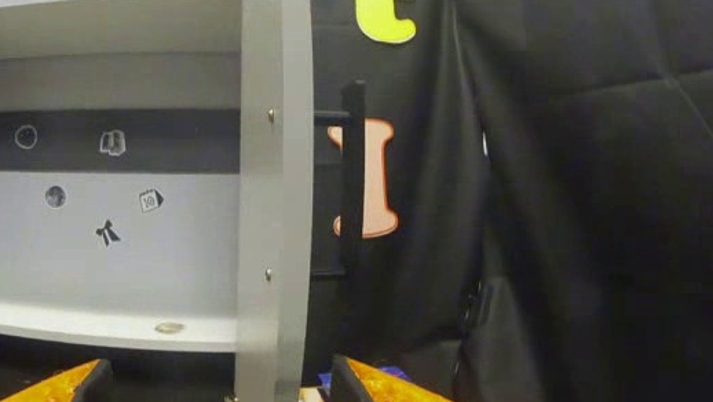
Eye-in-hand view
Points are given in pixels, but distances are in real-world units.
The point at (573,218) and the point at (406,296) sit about 18.5cm from each other.
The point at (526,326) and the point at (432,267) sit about 11.7cm from each other.
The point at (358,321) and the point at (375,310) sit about 2.0cm from each other.
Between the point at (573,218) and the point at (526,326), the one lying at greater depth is the point at (526,326).
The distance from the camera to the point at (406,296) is 43.3cm.
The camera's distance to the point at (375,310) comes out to 43.0cm.
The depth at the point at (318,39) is 39.8cm.
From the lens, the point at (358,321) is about 42.4cm away.
